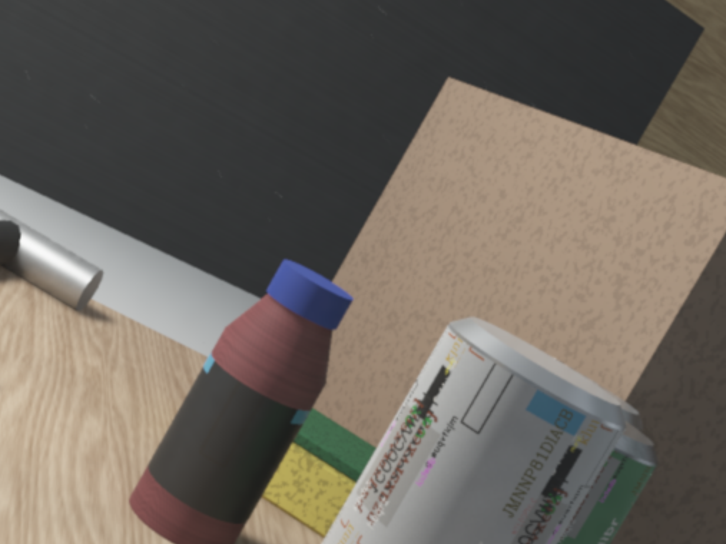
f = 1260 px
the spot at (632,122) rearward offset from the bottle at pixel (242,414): 71.4 centimeters
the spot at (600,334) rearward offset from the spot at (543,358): 20.4 centimeters
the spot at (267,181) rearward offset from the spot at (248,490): 58.6 centimeters
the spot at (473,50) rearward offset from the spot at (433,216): 37.2 centimeters
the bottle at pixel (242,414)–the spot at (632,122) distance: 79.4 centimeters
